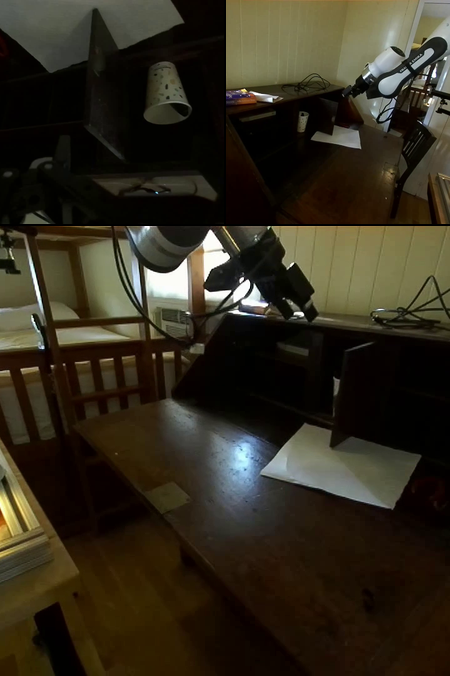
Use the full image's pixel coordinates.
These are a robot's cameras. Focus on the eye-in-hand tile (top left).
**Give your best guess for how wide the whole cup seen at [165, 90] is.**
7.4 cm.

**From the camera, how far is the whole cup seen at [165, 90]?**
43.0 cm.

